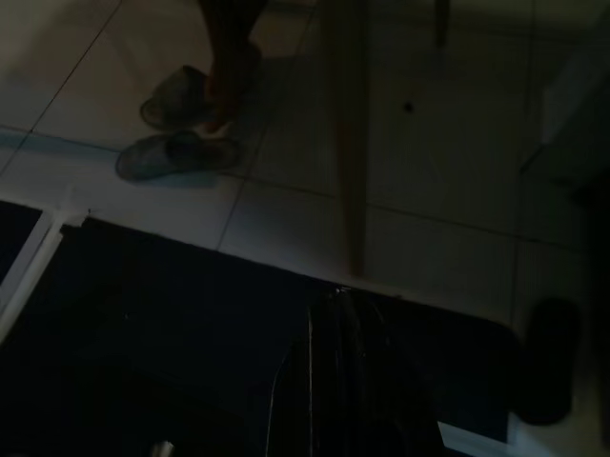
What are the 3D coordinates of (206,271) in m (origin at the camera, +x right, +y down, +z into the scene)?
(-0.187, 0.091, 0.731)

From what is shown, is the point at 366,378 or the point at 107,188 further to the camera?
the point at 107,188

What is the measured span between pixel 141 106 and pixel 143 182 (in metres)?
0.215

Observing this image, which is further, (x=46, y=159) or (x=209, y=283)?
(x=46, y=159)

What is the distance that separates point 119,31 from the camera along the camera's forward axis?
1039mm

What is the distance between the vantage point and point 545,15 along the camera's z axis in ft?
3.061

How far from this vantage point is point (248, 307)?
0.695 m

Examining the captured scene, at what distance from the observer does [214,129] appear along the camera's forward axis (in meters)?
0.873

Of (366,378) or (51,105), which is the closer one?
(366,378)

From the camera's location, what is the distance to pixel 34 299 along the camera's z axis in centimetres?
72.8

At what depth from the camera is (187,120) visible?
879mm

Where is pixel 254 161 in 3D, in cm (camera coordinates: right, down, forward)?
(-10.8, -13.5, 83.9)

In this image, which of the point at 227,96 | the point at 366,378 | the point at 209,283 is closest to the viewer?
the point at 366,378

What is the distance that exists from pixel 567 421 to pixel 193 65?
41.02 inches

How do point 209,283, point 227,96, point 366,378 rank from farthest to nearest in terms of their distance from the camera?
1. point 227,96
2. point 209,283
3. point 366,378

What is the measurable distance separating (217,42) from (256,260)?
48.0 centimetres

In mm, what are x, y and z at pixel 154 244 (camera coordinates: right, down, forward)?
(-297, 41, 764)

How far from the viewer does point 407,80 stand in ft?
2.925

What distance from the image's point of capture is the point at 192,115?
87.7 cm

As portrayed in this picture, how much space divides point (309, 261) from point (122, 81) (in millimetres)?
668

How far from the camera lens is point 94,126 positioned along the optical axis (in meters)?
0.904

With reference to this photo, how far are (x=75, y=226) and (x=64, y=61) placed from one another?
1.647ft

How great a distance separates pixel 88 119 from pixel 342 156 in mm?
743
